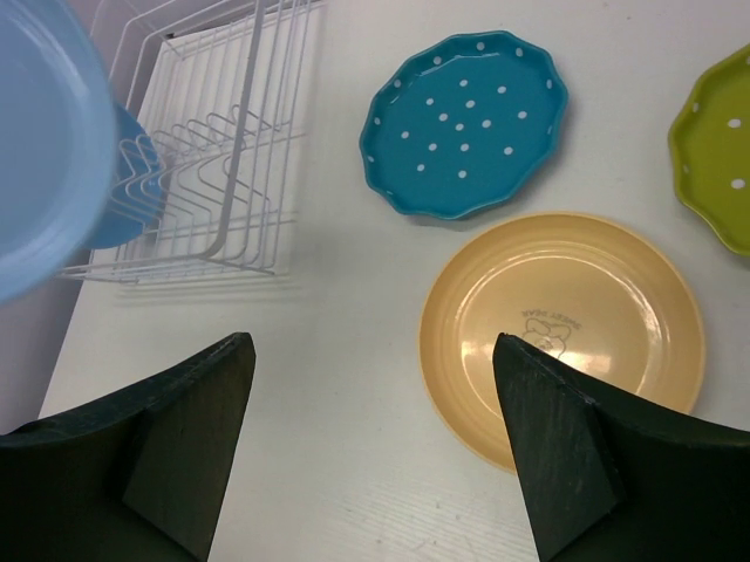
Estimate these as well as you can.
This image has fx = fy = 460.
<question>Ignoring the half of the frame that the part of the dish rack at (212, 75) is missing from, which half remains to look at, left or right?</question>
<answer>Left</answer>
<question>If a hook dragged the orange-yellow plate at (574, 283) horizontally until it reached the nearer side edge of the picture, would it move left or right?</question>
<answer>Right</answer>
